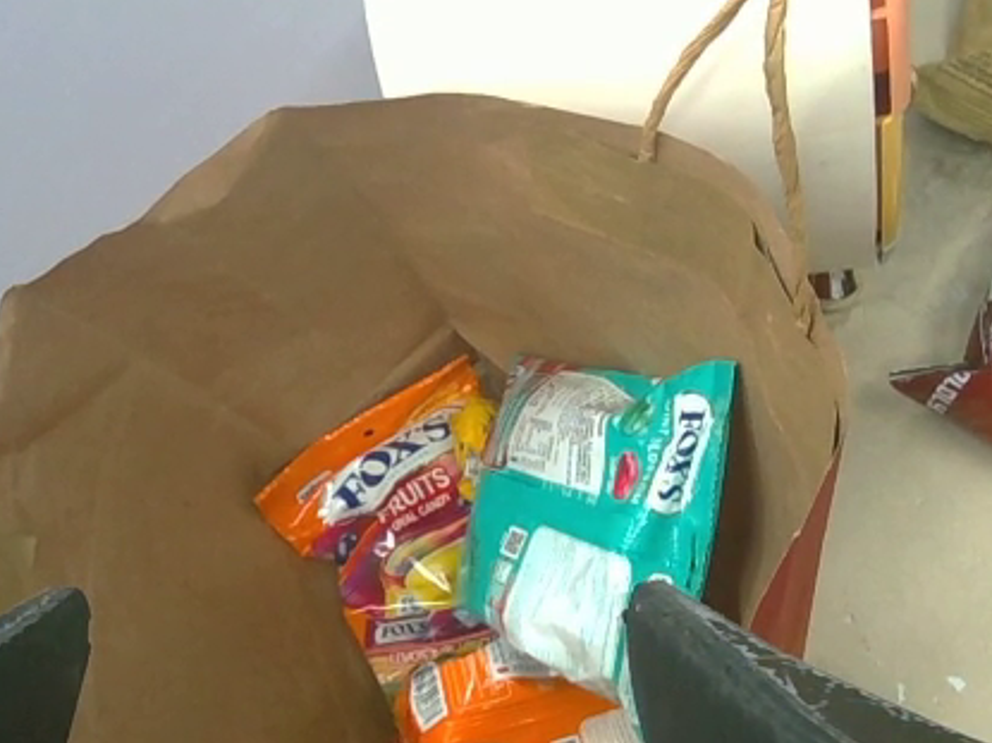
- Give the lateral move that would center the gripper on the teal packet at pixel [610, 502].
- 8.4 centimeters right, approximately.
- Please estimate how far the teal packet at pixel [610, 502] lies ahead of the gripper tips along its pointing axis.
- Looks like 13.4 centimeters.
